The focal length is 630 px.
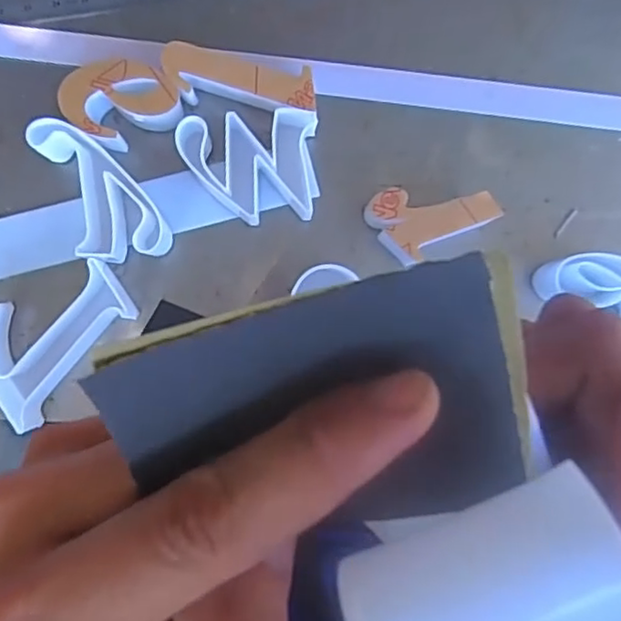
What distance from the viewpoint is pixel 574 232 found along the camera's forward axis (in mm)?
544

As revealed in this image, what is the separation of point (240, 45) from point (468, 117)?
211mm

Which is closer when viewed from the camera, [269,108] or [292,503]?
[292,503]

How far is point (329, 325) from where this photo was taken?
106 millimetres

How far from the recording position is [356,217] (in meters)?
0.534

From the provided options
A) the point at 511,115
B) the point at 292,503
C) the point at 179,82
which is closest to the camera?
the point at 292,503

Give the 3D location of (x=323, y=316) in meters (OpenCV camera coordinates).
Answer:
(0.002, 0.001, 0.105)

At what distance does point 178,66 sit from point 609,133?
36.6 centimetres

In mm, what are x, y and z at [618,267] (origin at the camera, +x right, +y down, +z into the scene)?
(237, -35, 506)

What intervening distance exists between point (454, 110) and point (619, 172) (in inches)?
5.90

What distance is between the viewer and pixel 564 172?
546 millimetres

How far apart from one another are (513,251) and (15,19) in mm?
479

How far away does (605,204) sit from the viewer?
548mm

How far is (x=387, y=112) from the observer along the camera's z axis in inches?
20.33

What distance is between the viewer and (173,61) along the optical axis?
48.2 cm

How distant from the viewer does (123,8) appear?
53.4cm

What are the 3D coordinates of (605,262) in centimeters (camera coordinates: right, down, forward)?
(22.7, -3.9, 50.4)

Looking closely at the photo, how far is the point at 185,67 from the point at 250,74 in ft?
0.172

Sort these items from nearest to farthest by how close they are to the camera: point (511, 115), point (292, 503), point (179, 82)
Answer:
point (292, 503) → point (179, 82) → point (511, 115)

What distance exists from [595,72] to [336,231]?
27.3cm

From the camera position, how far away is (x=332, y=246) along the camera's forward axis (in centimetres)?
53.6

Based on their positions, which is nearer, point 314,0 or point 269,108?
point 269,108

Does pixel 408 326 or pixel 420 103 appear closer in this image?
pixel 408 326
